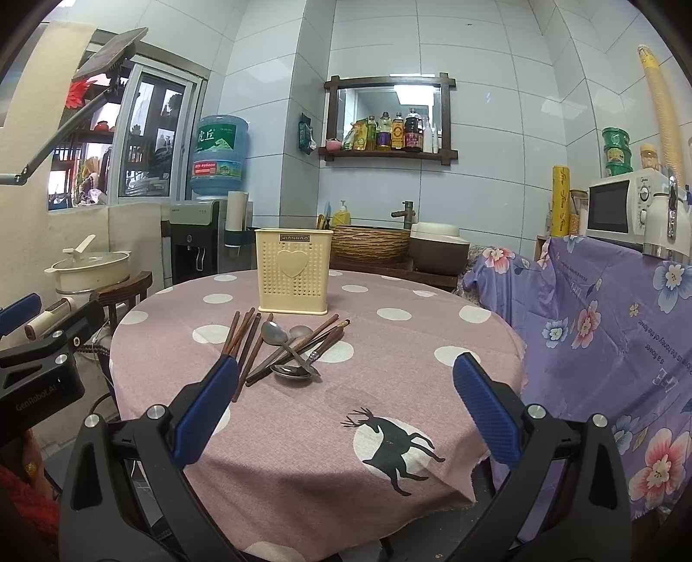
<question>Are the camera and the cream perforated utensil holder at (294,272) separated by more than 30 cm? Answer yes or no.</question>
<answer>yes</answer>
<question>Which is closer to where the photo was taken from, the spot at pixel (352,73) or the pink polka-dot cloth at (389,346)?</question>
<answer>The pink polka-dot cloth at (389,346) is closest.</answer>
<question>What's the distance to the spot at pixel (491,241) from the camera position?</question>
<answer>It's roughly 127.8 cm from the lens.</answer>
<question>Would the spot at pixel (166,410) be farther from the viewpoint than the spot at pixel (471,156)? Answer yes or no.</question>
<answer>no</answer>
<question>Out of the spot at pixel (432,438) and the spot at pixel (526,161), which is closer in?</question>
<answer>The spot at pixel (432,438) is nearer.</answer>
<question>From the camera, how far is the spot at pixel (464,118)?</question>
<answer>Somewhere near 117.3 cm.</answer>
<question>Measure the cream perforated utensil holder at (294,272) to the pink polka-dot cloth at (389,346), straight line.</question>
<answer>Straight line: 21.6 cm.</answer>
